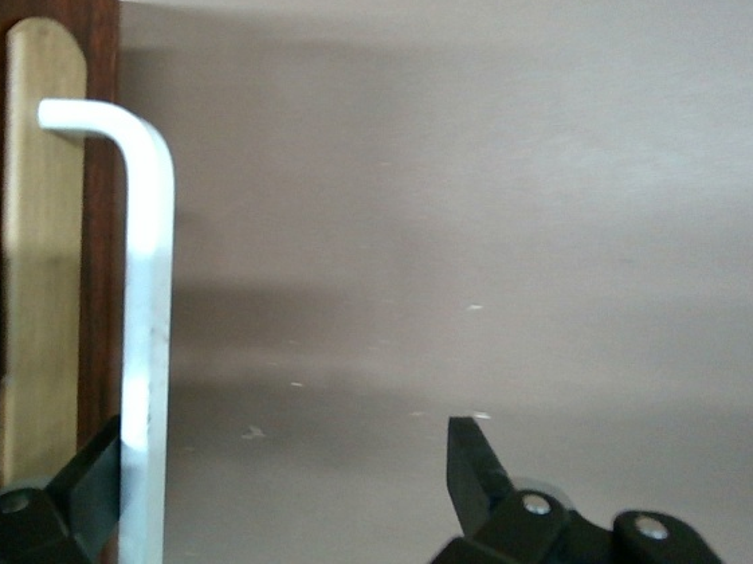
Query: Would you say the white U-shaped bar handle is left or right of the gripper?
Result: left
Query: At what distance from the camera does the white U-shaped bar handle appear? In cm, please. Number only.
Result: 13.2
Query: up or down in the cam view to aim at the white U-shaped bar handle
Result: up
